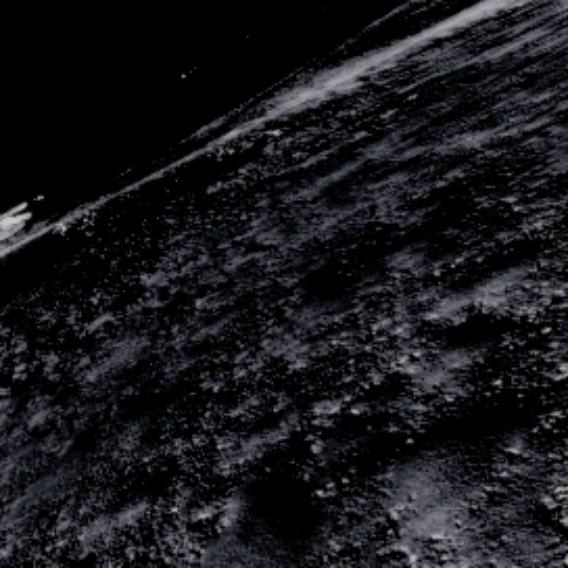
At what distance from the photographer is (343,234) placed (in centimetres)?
1059

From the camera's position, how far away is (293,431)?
6108mm

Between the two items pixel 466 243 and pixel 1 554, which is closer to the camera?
pixel 466 243

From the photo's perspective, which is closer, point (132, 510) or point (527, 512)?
point (527, 512)

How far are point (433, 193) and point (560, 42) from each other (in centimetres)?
599

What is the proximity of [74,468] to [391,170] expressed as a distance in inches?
276

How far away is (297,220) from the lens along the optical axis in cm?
1387

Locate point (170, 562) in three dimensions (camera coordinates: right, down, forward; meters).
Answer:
(-0.81, 2.05, 5.68)

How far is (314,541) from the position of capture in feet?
15.0

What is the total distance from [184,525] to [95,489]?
2747 mm

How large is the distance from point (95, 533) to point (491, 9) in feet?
88.1

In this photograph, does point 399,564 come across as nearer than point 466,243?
Yes

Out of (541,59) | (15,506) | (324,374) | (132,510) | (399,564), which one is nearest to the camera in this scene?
(399,564)

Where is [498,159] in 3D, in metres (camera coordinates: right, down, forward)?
(2.91, -1.69, 8.63)

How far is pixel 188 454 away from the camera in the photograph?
7360 millimetres

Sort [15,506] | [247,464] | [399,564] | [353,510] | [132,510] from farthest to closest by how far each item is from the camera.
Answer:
[15,506] → [132,510] → [247,464] → [353,510] → [399,564]

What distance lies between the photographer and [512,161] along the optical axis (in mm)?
8165

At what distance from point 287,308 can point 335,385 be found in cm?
308

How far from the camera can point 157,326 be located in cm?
1381

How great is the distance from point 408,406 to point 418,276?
231 cm

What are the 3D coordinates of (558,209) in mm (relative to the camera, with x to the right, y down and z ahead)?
(2644, -716, 6115)

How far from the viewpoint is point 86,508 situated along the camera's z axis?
809 cm

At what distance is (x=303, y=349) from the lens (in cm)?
764
